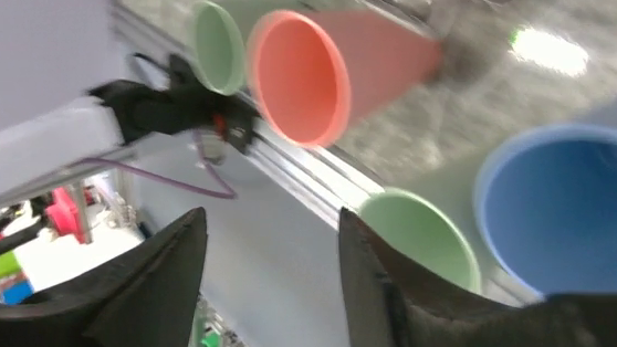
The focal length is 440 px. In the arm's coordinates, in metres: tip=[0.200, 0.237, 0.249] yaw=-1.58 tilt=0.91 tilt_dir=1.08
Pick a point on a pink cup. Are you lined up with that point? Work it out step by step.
Pink cup: at (301, 88)
Going straight down, the gripper lands at: (547, 77)
Gap right in the picture ≈ -0.131 m
Gap up in the picture ≈ -0.018 m
Picture right, in the arm's axes = (cos(yaw), sin(yaw)) = (cos(-1.58), sin(-1.58)) = (-0.009, -1.000)
Picture up, in the arm's axes = (-sin(yaw), cos(yaw)) = (1.000, -0.009)
Move = gap right * picture right + gap up * picture up = -0.131 * (-0.009, -1.000) + (-0.018) * (1.000, -0.009) = (-0.017, 0.131) m
Target = tip + move = (0.200, 0.237) + (-0.017, 0.131) = (0.183, 0.368) m
Distance to move = sqrt((-0.017)^2 + 0.131^2) = 0.132 m
Lined up (within 0.02 m)? 0.132 >= 0.02, so no
